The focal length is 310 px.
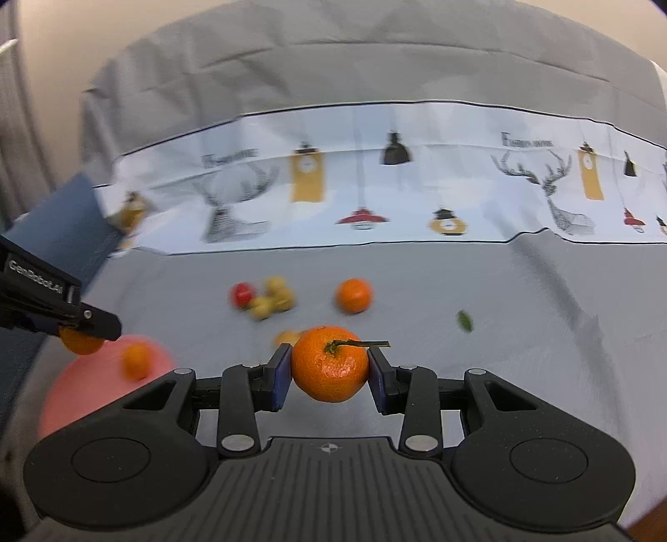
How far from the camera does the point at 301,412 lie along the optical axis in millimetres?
262

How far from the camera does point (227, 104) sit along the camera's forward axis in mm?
497

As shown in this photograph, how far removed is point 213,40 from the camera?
437 millimetres

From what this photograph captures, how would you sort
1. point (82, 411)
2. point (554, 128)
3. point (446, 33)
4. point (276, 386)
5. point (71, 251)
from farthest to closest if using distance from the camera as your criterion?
point (554, 128)
point (446, 33)
point (71, 251)
point (82, 411)
point (276, 386)

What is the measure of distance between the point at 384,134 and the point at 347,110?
0.269ft

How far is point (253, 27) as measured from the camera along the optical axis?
1.413 feet

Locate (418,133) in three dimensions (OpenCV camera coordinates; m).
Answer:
(0.163, -0.272, 0.518)

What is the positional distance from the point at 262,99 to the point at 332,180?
0.202m

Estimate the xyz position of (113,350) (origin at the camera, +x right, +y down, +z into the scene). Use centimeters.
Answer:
(-26.6, 8.6, 30.9)

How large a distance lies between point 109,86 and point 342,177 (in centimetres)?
56.4

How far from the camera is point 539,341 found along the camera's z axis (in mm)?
280

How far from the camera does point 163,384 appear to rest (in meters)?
0.081

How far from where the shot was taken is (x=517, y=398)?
0.237 feet

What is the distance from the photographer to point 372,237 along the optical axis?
1.494 ft

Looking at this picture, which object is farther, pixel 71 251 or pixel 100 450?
pixel 71 251

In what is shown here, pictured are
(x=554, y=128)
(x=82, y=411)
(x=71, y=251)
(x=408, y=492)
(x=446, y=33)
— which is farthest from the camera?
(x=554, y=128)

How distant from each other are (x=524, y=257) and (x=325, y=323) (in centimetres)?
29.2

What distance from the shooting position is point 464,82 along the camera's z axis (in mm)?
478

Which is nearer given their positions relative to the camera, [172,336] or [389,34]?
[172,336]

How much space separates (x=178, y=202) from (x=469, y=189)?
22.69 inches

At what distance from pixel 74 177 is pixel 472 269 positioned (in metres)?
0.789

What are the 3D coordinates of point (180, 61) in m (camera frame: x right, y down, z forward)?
(-0.295, -0.429, 0.449)

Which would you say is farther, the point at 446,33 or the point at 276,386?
the point at 446,33
